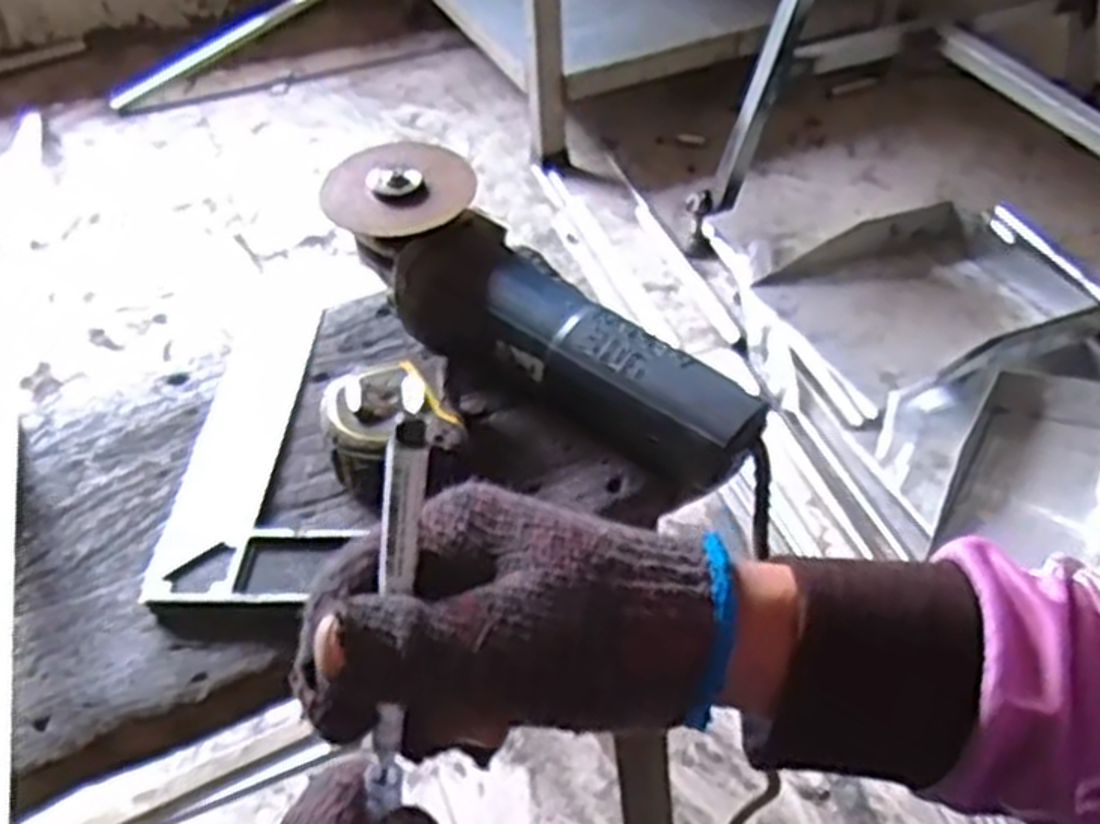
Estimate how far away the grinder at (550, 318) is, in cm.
60.7
